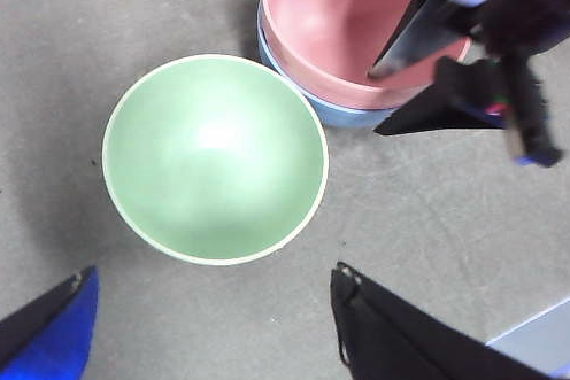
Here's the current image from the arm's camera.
State whether the green bowl @ (216, 153) lies to the right or left of the blue bowl @ (334, 115) as seen in the image. Return JSON.
Answer: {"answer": "left"}
Compared with 0.1m, is the green bowl @ (216, 153) wider? Return JSON.
Answer: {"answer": true}
